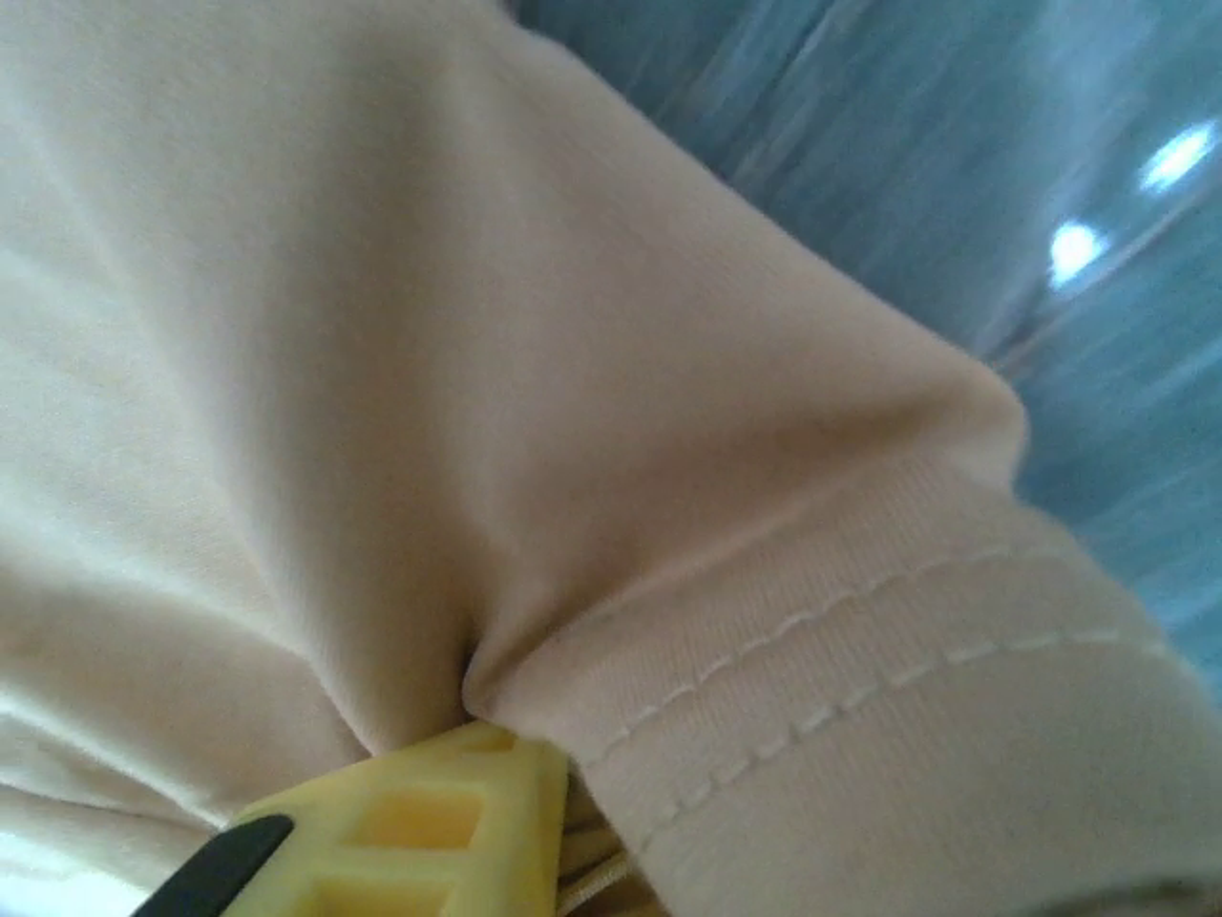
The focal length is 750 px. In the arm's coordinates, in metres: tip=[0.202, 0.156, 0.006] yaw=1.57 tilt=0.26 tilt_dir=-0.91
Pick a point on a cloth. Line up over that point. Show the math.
Cloth: pixel (426, 409)
Spot straight below the gripper: (621, 733)
Gap right in the picture ≈ -0.016 m
Gap up in the picture ≈ 0.049 m
Picture right, in the arm's axes = (cos(yaw), sin(yaw)) = (cos(1.57), sin(1.57)) = (0.001, 1.000)
Picture up, in the arm's axes = (-sin(yaw), cos(yaw)) = (-1.000, 0.001)
Move = gap right · picture right + gap up · picture up = -0.016 · (0.001, 1.000) + 0.049 · (-1.000, 0.001) = (-0.049, -0.016) m
Target = tip + move = (0.202, 0.156) + (-0.049, -0.016) = (0.153, 0.140) m
Distance to move = √((-0.049)² + (-0.016)²) = 0.052 m
Already lined up (within 0.02 m)? 0.052 ≥ 0.02, so no
